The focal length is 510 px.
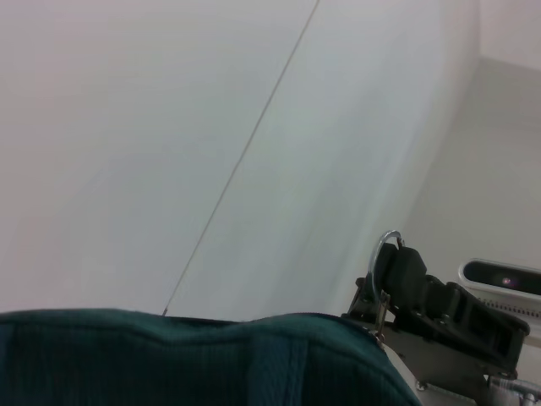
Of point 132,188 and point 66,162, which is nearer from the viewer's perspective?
point 66,162

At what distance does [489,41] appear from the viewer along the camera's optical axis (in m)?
1.53

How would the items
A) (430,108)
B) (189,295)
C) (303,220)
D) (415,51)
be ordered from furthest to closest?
(430,108)
(415,51)
(303,220)
(189,295)

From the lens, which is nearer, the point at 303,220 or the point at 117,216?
the point at 117,216

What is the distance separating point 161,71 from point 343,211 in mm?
605

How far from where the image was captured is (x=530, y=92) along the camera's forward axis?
60.17 inches

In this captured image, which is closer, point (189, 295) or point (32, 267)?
point (32, 267)

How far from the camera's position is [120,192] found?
0.49m

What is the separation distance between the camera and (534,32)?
145.9 centimetres

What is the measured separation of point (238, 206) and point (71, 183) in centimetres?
27.3

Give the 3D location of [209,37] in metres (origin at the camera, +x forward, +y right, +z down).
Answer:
(0.524, -0.057, -0.170)

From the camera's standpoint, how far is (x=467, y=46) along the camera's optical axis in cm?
133.3

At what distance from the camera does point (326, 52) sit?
29.03 inches

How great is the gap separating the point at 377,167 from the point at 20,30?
33.06 inches

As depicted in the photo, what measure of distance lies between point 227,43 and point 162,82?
10.1cm

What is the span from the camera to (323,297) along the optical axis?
3.645 ft

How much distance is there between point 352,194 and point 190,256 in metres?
0.49

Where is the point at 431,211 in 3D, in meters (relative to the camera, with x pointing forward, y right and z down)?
(1.493, 0.480, 0.019)

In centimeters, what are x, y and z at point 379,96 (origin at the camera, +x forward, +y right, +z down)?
(95.8, 21.1, -20.3)

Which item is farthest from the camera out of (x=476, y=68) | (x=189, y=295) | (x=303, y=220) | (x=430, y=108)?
(x=476, y=68)

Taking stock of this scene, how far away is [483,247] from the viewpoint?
1447 millimetres

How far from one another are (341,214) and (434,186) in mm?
607

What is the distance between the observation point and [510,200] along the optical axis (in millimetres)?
1457
